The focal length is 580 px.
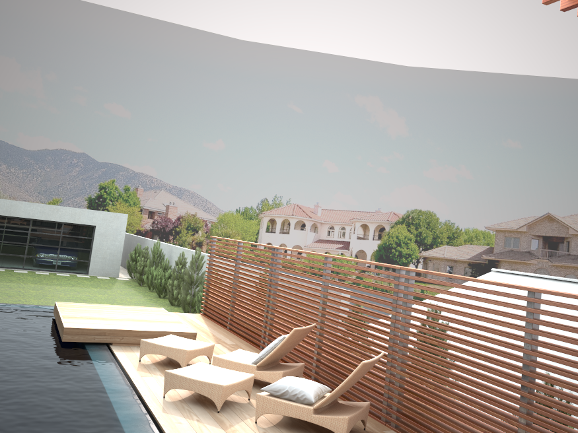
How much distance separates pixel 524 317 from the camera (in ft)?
16.5

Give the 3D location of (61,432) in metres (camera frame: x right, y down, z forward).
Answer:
(-2.01, 1.89, 5.32)

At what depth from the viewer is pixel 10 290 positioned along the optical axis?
17853 millimetres

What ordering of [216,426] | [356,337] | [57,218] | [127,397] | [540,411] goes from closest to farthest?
[540,411] < [216,426] < [127,397] < [356,337] < [57,218]

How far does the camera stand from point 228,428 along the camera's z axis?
5917 mm

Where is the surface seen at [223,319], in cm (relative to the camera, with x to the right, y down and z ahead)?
(-132, 209, 1205)

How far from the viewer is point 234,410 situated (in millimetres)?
6482

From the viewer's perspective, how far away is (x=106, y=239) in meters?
25.6

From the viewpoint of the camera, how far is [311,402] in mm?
5956

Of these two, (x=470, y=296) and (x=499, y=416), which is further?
(x=470, y=296)

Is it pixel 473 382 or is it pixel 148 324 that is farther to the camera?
pixel 148 324

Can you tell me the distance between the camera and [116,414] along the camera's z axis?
594cm

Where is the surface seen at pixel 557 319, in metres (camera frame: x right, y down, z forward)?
(5.79, 2.22, 12.74)

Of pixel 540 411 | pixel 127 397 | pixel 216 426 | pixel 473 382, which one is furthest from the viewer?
pixel 127 397

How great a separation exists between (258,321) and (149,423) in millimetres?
4418

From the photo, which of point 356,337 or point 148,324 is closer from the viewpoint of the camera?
point 356,337

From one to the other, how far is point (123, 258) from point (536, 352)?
28.6 meters

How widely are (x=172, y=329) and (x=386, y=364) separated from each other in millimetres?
4121

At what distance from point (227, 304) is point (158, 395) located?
5.06 metres

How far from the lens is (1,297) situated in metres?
16.3

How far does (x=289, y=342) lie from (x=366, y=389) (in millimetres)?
1109

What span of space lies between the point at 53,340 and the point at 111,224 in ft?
56.9

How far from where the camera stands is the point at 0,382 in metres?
6.55
